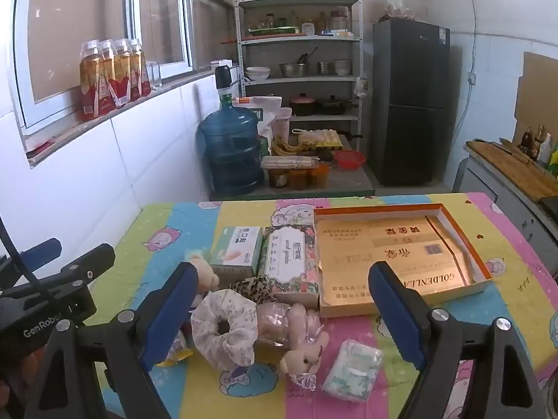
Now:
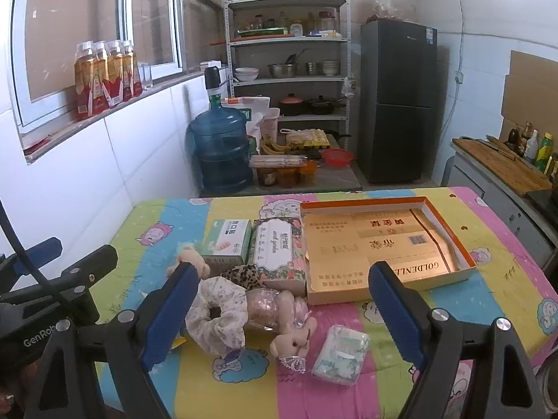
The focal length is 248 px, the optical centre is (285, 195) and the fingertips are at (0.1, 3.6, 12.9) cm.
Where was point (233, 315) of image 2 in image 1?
[243, 332]
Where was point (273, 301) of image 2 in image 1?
[284, 316]
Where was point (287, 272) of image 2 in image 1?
[300, 285]
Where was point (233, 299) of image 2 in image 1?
[243, 316]
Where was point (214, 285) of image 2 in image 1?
[223, 298]
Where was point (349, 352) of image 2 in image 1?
[361, 369]
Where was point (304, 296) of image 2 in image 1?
[317, 309]
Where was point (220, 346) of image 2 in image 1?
[228, 362]
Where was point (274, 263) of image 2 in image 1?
[287, 274]
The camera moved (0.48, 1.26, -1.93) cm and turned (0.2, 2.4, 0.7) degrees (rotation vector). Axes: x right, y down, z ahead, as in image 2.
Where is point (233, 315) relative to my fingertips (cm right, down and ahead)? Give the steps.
In image 1: (243, 332)
Lens distortion: too large to triangulate
Depth by eye ≈ 23.3 cm
Right of the camera ≈ -5.4 cm
Down from the camera ≈ 12.5 cm
From the fingertips = (right, down, depth) - fingertips = (-5.4, 12.5, 23.3) - (0.1, 3.6, 12.9) = (-5.5, 8.9, 10.4) cm
Is that point where the fingertips would close? no
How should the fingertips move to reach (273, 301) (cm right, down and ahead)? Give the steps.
In image 1: (284, 316)
Lens distortion: too large to triangulate
Depth by eye ≈ 28.6 cm
Right of the camera ≈ -1.5 cm
Down from the camera ≈ 13.0 cm
From the fingertips = (right, down, depth) - fingertips = (-1.5, 13.0, 28.6) - (0.1, 3.6, 12.9) = (-1.6, 9.4, 15.7) cm
Is that point where the fingertips would close? no
